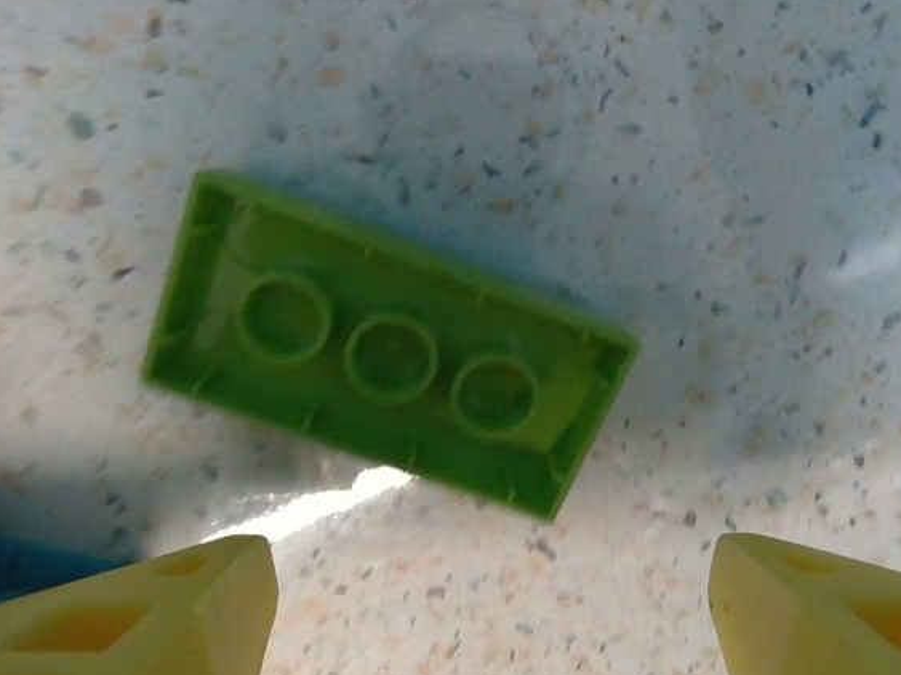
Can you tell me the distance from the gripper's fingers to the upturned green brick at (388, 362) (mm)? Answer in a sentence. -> The gap between the jaw tips and the upturned green brick at (388, 362) is about 34 mm.
